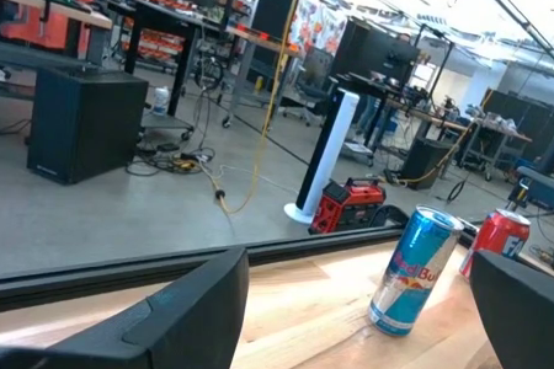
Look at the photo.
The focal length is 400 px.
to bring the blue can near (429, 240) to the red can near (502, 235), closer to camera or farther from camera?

farther

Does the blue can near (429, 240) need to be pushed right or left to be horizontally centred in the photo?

left

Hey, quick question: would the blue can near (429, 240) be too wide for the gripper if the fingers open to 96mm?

no

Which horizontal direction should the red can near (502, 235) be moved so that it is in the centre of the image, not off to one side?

left

